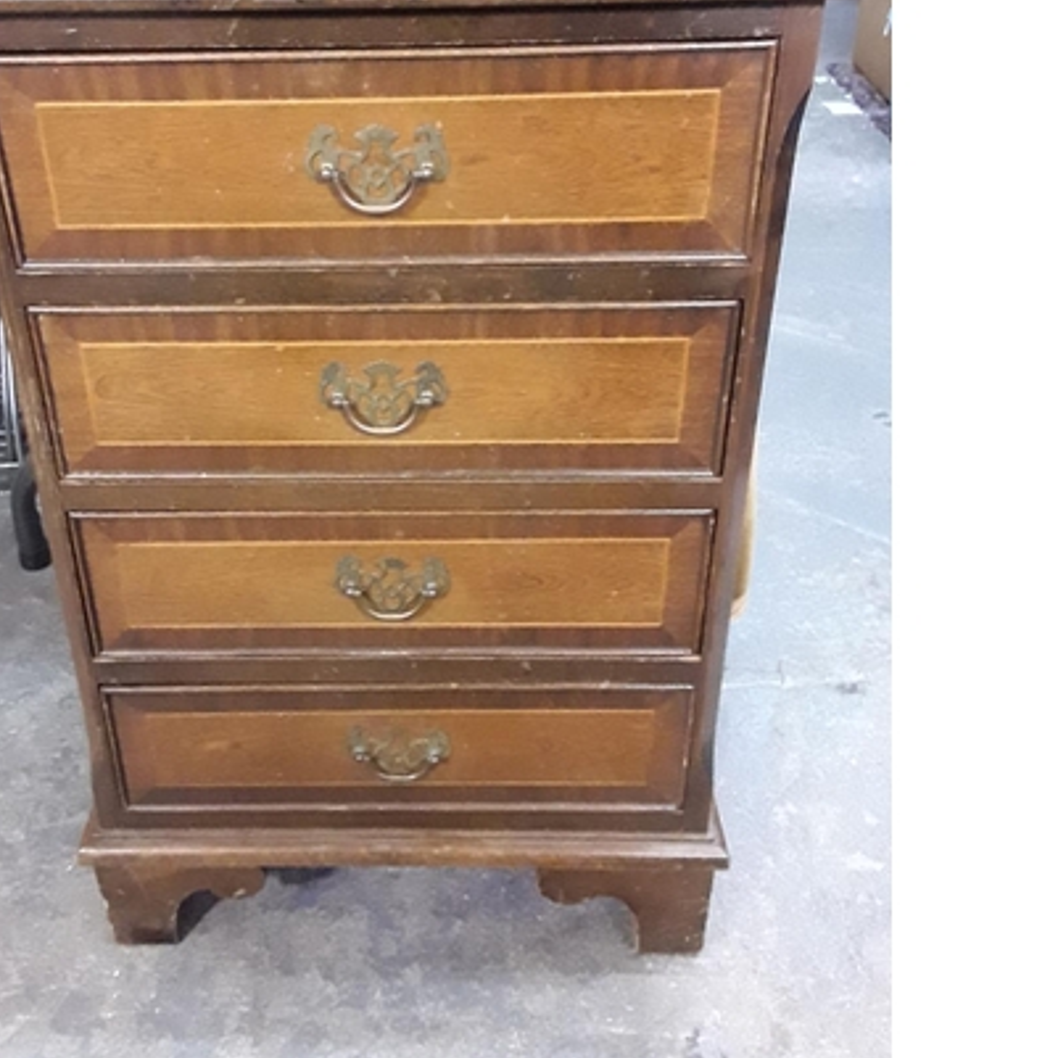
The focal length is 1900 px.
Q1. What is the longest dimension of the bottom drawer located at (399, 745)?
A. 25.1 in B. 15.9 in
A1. B

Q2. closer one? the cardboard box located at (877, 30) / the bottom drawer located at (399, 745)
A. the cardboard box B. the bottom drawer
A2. B

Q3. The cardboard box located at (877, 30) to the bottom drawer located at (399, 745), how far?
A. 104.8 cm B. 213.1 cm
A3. B

